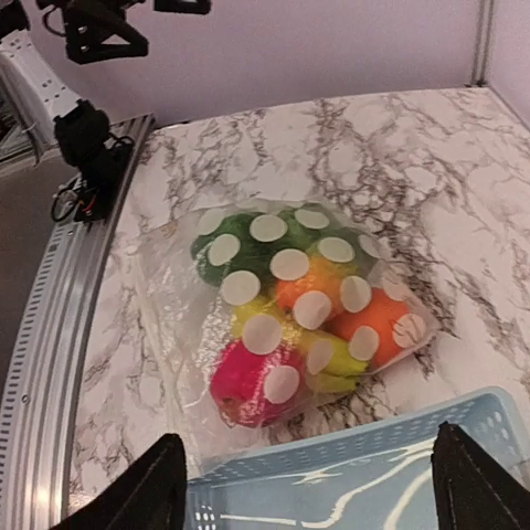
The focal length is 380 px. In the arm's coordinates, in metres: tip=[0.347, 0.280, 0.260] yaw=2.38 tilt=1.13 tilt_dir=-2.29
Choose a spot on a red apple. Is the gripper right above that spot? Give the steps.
Red apple: pixel (254, 387)
Where the gripper would land: (328, 499)
Error right in the image ≈ -0.048 m
Error up in the image ≈ 0.075 m
Image right, in the arm's axes = (cos(yaw), sin(yaw)) = (cos(2.38), sin(2.38)) = (-0.724, 0.690)
Image up, in the arm's axes = (-sin(yaw), cos(yaw)) = (-0.690, -0.724)
Move = error right × image right + error up × image up = -0.048 × (-0.724, 0.690) + 0.075 × (-0.690, -0.724) = (-0.017, -0.087) m
Target = tip + move = (0.347, 0.280) + (-0.017, -0.087) = (0.330, 0.193) m
Length of the move = √((-0.017)² + (-0.087)²) = 0.089 m
Lined up (within 0.02 m)? 0.089 ≥ 0.02, so no
